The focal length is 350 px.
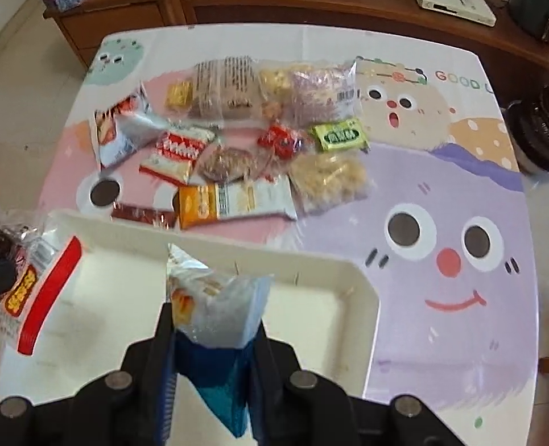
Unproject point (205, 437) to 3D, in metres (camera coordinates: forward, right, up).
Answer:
(0.292, -0.059, -0.212)

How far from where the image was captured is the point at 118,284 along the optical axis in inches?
13.71

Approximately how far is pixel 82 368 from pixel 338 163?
359 millimetres

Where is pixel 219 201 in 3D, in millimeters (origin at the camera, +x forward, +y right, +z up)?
(367, -58, 23)

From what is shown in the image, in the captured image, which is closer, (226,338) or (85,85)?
(226,338)

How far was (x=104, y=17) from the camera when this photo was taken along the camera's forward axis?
94.3cm

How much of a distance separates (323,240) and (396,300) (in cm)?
10.2

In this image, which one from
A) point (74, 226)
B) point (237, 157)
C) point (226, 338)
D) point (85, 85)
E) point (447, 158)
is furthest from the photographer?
point (85, 85)

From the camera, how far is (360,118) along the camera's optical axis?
43.1 cm

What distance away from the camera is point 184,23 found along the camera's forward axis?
107.8cm

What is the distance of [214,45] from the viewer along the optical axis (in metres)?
0.487

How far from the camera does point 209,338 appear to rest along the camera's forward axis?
0.097 metres

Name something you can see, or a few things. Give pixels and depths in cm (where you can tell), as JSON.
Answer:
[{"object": "cooker pot", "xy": [543, 133]}, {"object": "table", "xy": [463, 184], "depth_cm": 39.7}, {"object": "tray", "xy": [367, 292], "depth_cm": 28.9}]

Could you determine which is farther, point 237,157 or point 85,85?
point 85,85

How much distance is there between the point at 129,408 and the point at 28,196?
1.423 m

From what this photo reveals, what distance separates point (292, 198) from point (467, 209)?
0.222m

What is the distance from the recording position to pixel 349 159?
37.9cm

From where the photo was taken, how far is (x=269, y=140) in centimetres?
38.3
